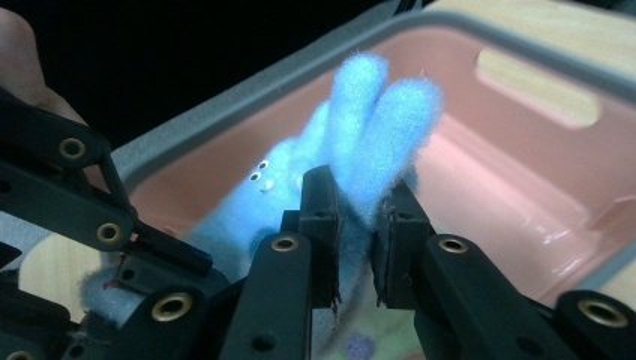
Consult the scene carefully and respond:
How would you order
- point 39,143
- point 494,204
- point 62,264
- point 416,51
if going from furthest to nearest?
point 62,264
point 416,51
point 494,204
point 39,143

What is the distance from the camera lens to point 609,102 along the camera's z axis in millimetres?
168

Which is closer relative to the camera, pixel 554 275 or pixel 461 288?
pixel 461 288

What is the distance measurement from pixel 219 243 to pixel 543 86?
303mm

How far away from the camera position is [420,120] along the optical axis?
67 millimetres

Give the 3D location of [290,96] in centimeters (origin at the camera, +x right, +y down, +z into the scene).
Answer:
(-1.9, -5.8, 23.0)

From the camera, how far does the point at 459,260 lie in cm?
6.2

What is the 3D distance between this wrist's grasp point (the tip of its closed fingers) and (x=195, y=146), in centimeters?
13.9

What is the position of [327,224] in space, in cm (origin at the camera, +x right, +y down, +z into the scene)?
(0.2, 0.9, 6.7)

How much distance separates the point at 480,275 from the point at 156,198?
20.9 centimetres

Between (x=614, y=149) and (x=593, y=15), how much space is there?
0.233 meters

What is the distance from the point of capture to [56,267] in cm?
28.4

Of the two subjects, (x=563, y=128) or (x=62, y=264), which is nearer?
(x=563, y=128)

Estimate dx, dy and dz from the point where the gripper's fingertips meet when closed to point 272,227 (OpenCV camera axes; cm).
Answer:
(-2.5, 1.0, 0.3)

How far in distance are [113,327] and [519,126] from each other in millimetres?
250

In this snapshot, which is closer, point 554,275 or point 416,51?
point 554,275

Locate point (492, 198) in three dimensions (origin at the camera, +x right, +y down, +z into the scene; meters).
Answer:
(0.124, 0.014, 0.230)

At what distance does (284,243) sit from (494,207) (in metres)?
0.206

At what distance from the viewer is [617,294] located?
18.1cm

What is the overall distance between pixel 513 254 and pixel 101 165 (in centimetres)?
22.2

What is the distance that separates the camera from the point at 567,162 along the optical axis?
0.205 meters

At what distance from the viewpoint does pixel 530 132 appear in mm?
219

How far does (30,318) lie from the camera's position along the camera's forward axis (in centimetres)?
9.0

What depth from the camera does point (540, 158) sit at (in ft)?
0.726

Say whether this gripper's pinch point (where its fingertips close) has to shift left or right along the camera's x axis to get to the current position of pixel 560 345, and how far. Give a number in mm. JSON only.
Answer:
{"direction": "right", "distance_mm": 25}

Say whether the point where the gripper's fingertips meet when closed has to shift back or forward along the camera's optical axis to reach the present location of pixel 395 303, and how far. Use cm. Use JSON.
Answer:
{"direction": "back", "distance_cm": 3.7}

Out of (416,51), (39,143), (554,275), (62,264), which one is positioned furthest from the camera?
(62,264)
